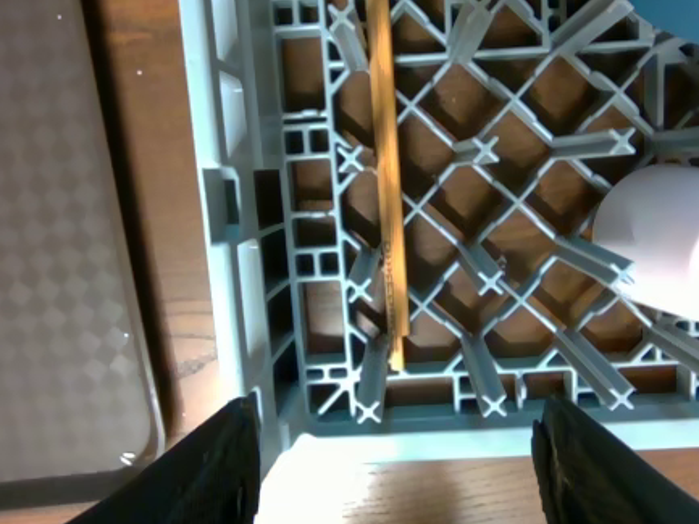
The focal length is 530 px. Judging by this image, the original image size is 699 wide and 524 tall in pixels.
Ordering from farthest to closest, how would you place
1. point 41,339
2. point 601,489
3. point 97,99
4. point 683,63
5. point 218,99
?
point 41,339
point 97,99
point 683,63
point 218,99
point 601,489

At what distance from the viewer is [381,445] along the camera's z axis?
11.63 inches

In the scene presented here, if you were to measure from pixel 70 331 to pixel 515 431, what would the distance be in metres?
0.270

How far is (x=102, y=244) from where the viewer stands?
0.319 meters

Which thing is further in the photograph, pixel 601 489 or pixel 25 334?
pixel 25 334

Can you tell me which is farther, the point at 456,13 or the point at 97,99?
the point at 97,99

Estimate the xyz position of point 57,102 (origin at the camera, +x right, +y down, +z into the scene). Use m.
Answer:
(-0.165, -0.091, 0.306)

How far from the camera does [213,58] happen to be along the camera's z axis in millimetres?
203

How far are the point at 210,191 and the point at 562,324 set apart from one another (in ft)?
0.694

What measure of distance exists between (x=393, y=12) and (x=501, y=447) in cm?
24.2

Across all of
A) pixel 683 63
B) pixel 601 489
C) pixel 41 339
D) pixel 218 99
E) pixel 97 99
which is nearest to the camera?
pixel 601 489

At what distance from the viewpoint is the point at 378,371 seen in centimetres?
27.3

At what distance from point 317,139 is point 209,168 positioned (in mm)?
95

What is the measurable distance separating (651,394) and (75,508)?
0.364 meters

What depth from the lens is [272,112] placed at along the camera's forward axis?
0.270 m

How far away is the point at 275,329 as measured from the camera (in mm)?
288

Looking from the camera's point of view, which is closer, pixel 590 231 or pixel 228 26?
pixel 228 26

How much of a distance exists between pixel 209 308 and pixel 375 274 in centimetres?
10.3

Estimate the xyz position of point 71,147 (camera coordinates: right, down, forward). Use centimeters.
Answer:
(-15.8, -6.6, 31.0)

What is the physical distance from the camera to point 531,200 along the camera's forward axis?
289 mm

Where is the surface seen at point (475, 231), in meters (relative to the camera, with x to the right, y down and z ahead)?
(0.073, -0.018, 0.295)

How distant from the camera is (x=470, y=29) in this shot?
20.9 centimetres

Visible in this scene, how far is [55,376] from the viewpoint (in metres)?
0.337
